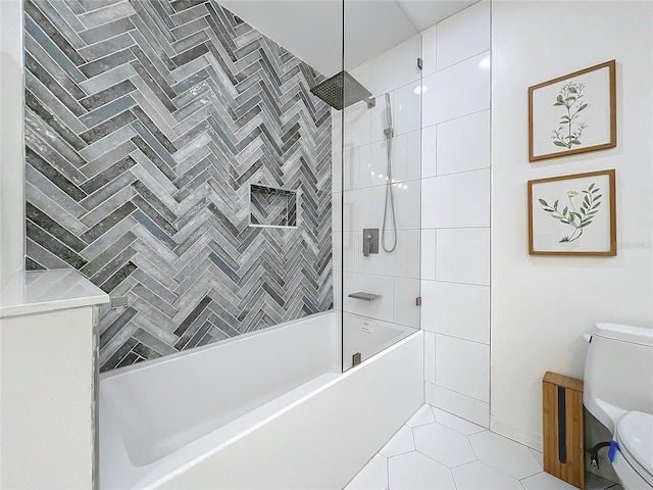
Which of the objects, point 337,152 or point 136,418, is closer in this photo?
point 136,418

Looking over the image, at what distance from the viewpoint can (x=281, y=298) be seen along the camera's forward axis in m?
2.16

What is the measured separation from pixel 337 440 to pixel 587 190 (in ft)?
5.68

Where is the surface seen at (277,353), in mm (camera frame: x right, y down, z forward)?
(-356, 781, 2000)

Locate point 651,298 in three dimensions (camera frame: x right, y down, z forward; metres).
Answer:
(1.46, 0.24, 1.25)

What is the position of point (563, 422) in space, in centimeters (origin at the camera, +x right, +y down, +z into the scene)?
(118, 88, 138)

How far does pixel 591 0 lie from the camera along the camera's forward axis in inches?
55.1

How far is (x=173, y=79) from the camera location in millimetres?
1569

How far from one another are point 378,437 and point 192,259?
1471 mm

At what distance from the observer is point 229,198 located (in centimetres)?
182

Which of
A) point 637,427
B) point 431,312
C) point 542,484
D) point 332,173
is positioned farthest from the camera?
point 332,173

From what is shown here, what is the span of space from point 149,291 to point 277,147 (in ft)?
4.29

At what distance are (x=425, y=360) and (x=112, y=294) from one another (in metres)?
1.99

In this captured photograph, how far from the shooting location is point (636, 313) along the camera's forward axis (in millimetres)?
1282

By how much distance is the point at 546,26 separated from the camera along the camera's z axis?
1.54m

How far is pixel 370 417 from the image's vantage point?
1502 mm

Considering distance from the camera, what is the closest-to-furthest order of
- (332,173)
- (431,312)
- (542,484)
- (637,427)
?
(637,427) → (542,484) → (431,312) → (332,173)

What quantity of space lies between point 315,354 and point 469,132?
1.97 m

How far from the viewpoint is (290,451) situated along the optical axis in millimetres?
1077

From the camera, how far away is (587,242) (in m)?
1.40

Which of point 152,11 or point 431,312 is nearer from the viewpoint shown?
point 152,11

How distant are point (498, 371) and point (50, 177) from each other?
2.56 m
